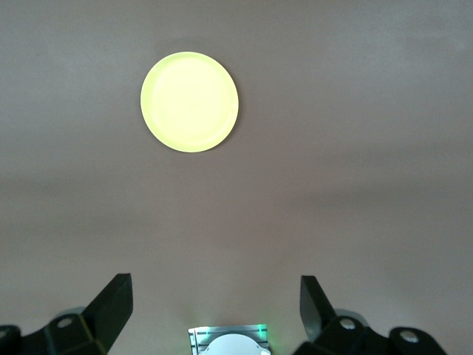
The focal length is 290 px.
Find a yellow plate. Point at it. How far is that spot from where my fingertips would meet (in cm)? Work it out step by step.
Where the fingertips would meet: at (219, 282), depth: about 16.4 cm
Yellow plate: at (189, 95), depth: about 55.5 cm
Forward = object depth - fingertip depth = 55.5 - 16.4 = 39.1 cm
Right of the fingertips: about -8.4 cm
Down from the fingertips: about -22.1 cm
Straight-line distance = sqrt(forward^2 + right^2 + down^2) = sqrt(39.1^2 + (-8.4)^2 + (-22.1)^2) = 45.7 cm
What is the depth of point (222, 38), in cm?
52.7
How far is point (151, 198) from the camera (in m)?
0.616
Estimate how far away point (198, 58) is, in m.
0.533
